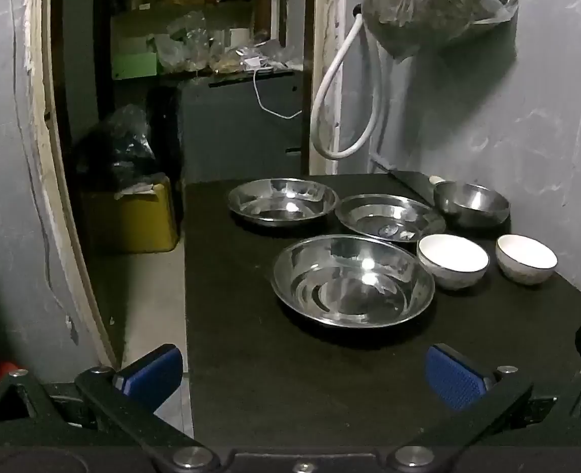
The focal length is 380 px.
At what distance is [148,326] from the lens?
1389mm

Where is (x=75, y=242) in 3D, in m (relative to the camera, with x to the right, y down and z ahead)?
(-0.592, 0.011, 0.927)

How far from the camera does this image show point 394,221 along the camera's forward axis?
21.57 inches

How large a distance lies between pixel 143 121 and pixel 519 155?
169.7 centimetres

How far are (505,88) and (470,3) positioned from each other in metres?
0.150

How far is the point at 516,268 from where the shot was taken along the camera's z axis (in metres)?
0.398

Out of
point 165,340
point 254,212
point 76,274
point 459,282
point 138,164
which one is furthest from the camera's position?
point 138,164

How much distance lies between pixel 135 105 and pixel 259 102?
94.6cm

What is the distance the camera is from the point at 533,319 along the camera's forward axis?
348mm

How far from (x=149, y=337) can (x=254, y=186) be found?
3.270ft

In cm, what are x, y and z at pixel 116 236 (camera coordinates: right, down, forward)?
(-85.9, -0.8, 174.3)

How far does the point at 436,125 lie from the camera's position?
702 mm

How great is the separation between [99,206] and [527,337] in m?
1.776

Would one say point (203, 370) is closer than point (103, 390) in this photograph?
No

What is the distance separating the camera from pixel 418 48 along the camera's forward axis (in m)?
0.578

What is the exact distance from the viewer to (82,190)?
1586 mm

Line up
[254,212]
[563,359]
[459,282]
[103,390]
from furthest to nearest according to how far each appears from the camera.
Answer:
[254,212]
[459,282]
[563,359]
[103,390]

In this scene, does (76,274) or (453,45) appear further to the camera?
(76,274)

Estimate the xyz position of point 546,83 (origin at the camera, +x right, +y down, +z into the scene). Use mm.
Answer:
(360, -224, 420)

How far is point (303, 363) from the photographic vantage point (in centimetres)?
30.6

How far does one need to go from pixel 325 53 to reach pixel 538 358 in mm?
834

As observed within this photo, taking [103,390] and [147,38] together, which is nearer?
[103,390]

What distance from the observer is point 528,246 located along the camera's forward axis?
444mm
